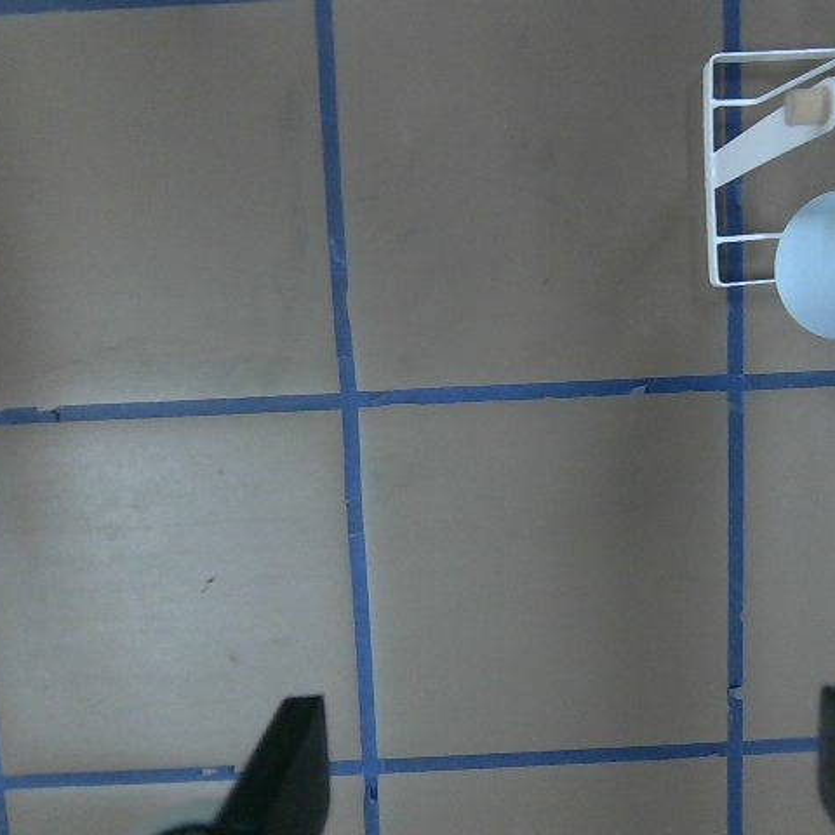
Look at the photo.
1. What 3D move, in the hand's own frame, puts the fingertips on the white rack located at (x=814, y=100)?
10.5 cm right, 16.1 cm up, 16.7 cm forward
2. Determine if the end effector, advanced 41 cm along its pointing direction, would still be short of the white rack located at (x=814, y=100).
No
